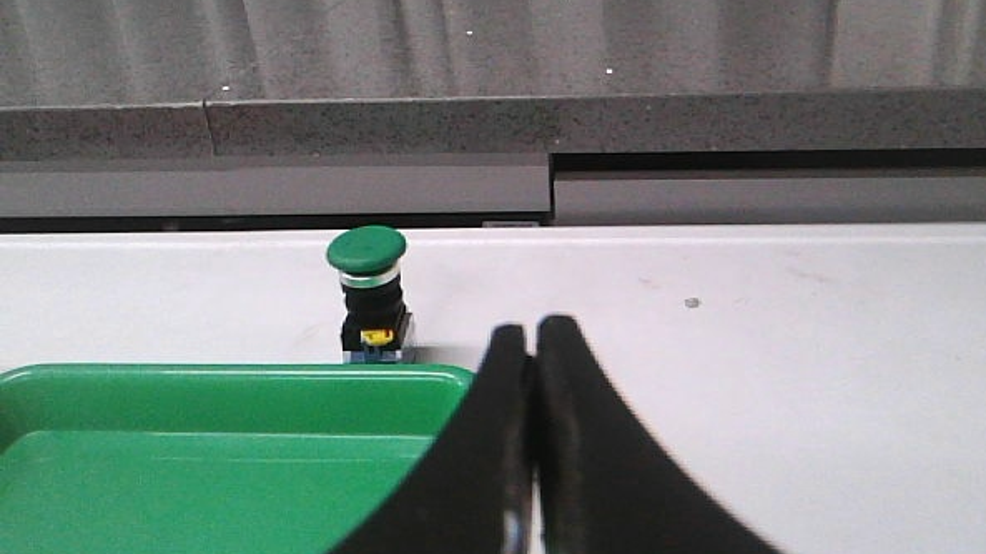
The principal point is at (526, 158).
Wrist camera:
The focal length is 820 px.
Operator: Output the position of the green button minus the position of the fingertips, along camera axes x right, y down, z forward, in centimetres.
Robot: (-7.8, 1.2, 27.9)
